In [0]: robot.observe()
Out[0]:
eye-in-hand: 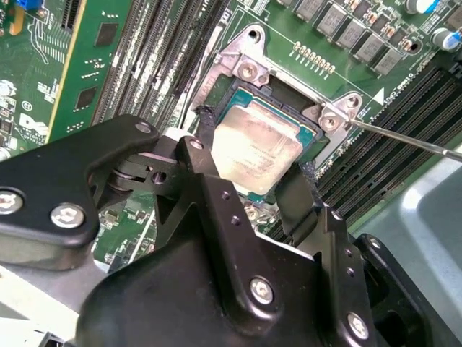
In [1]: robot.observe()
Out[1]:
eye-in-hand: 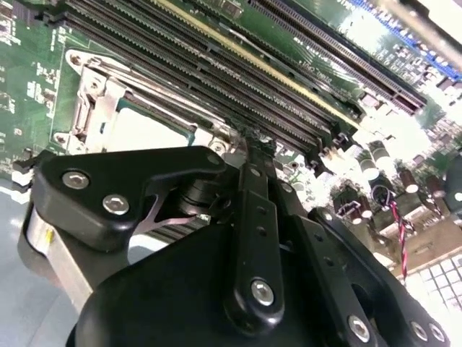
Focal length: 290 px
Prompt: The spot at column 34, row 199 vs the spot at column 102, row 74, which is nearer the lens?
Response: The spot at column 34, row 199

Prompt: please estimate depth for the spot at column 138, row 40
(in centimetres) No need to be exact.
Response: About 13 centimetres

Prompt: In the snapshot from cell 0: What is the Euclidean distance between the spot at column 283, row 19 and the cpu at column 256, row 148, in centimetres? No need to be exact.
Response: About 6 centimetres

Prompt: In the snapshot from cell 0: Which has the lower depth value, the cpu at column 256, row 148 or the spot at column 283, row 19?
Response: The spot at column 283, row 19

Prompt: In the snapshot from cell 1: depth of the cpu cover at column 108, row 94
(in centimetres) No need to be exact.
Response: About 14 centimetres

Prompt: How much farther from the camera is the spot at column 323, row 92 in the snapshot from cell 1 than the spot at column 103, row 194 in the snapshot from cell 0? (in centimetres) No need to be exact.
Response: 4 centimetres

